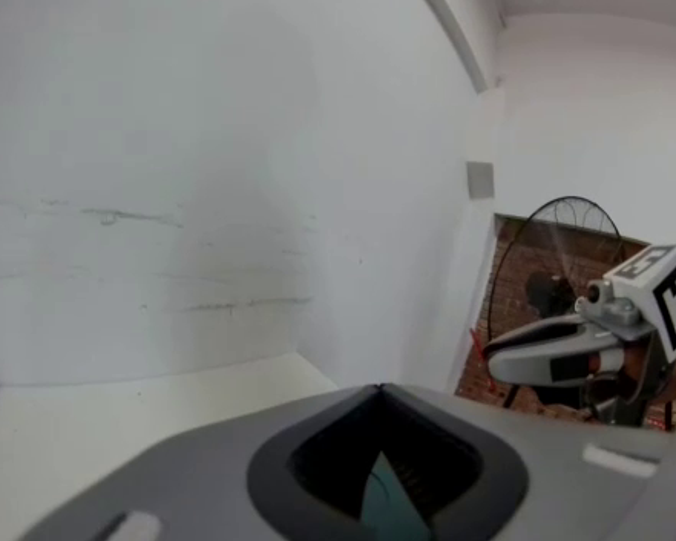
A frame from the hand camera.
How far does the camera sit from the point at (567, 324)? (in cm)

15.0 centimetres

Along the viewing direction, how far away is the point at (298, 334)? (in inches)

22.6 inches

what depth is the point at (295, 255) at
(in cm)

51.9 centimetres

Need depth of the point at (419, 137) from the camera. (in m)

0.725 metres

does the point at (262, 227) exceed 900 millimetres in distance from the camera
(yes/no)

no

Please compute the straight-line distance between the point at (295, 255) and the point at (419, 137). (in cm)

61.8 centimetres

